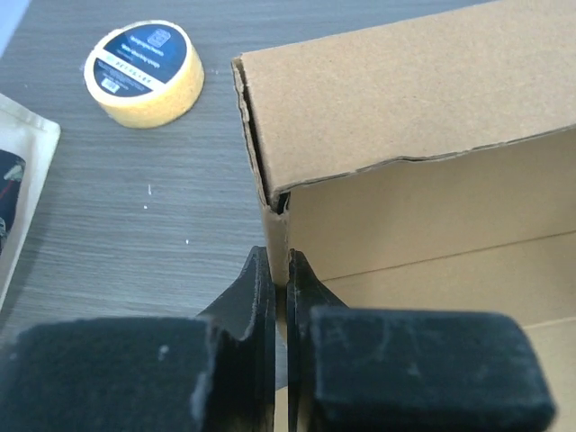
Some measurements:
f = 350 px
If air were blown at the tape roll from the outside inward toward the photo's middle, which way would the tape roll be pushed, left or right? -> Right.
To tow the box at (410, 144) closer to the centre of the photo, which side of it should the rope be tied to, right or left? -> Left.
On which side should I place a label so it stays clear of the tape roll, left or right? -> Right.
